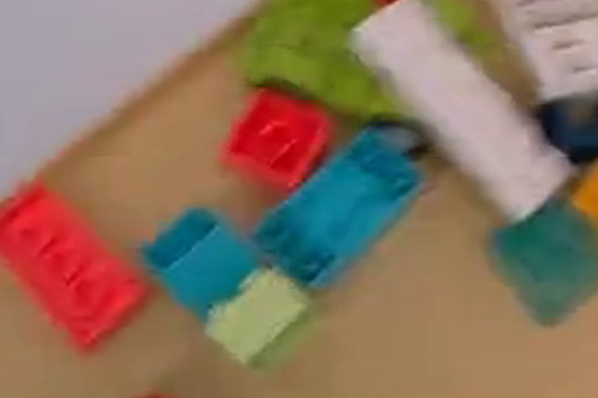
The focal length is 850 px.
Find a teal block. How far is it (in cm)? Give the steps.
Position in the image: (551, 257)
Edge pixels: (513, 287), (594, 228)
Size in the image = √((594 − 513)² + (287 − 228)²) = 100 px
True size ≈ 3.9 cm
Distance from the camera = focal length × true size ÷ size in the image = 850 × 3.9 ÷ 100 = 33.1 cm
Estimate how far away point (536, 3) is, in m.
0.352
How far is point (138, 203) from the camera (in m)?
0.343
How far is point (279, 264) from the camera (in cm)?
32.0
